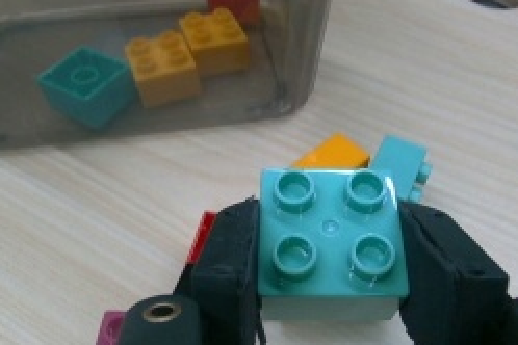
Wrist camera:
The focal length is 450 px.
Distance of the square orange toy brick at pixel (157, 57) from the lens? Around 19.4 centimeters.
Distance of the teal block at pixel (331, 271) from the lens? Around 9.5 centimeters.
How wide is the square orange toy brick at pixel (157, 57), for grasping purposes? Around 2.8 centimeters.
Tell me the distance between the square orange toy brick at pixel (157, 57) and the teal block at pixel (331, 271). Around 14.2 centimeters.
